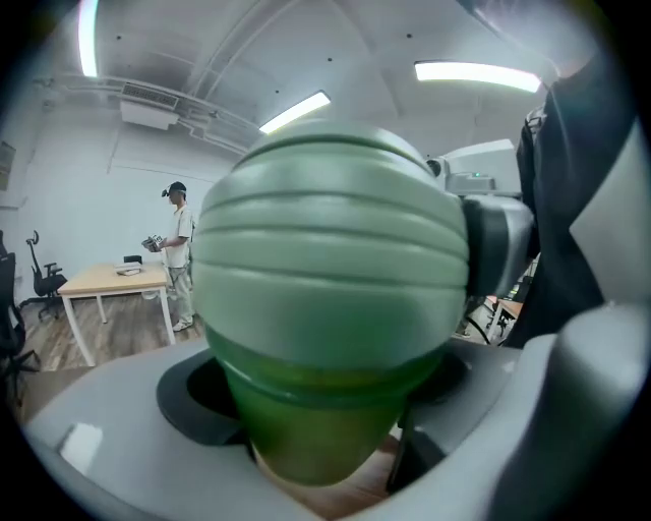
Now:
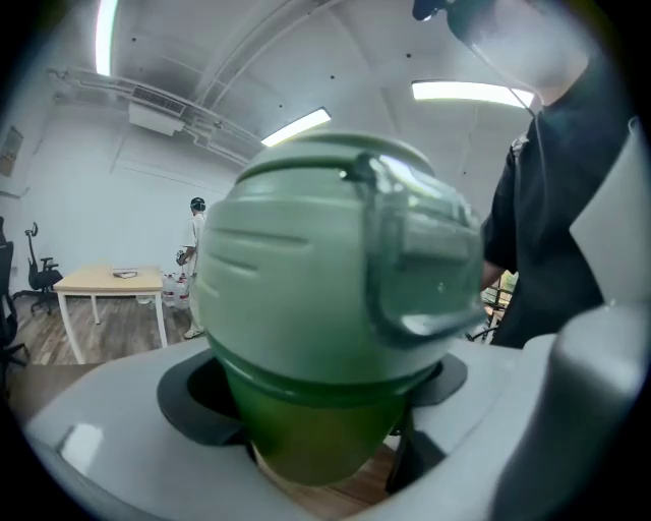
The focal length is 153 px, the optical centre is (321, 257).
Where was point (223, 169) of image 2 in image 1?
[220, 159]
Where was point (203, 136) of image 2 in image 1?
[199, 128]
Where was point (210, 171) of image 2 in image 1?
[207, 162]
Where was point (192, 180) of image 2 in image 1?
[190, 173]
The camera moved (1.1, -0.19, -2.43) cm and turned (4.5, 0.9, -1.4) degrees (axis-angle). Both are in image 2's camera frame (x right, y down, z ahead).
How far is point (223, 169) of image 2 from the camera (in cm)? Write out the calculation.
Same point in image 1: (220, 159)
Lens distortion: too large to triangulate
Depth by eye ≈ 266.8 cm
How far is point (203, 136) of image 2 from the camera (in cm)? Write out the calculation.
Same point in image 1: (199, 128)
Lens distortion: too large to triangulate
Depth by eye ≈ 182.6 cm
